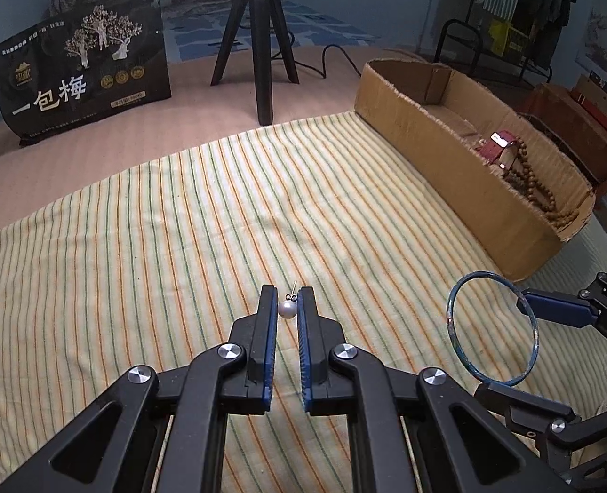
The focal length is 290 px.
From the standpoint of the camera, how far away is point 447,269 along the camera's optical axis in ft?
0.629

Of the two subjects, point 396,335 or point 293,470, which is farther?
point 396,335

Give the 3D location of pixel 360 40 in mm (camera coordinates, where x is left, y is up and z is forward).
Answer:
(-152, 502, 576)

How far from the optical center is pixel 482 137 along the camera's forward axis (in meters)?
0.310

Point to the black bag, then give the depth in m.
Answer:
(83, 70), 0.215 m

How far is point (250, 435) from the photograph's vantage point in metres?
0.122

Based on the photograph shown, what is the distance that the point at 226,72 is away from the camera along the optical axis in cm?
35.7

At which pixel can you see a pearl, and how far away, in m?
(286, 310), 0.113 m

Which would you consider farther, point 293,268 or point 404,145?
point 404,145

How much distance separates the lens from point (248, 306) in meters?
0.162

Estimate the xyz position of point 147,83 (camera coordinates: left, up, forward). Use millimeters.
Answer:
(185, 192, 269)

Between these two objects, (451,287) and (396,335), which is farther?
(451,287)

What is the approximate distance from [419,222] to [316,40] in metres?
0.541

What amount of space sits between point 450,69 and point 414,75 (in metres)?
0.068

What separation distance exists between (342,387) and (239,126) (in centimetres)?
26.6

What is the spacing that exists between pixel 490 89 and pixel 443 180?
1.963 meters

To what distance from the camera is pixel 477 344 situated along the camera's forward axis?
160mm

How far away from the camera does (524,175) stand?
8.93 inches

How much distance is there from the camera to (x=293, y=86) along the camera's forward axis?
13.50 inches
